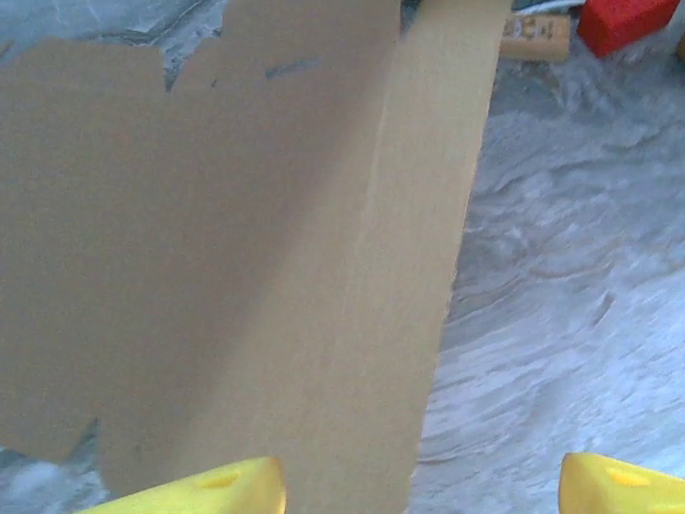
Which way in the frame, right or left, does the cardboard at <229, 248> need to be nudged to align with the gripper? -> right
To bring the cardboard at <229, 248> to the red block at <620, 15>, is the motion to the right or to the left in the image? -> right
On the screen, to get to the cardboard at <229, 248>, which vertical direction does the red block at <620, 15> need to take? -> down
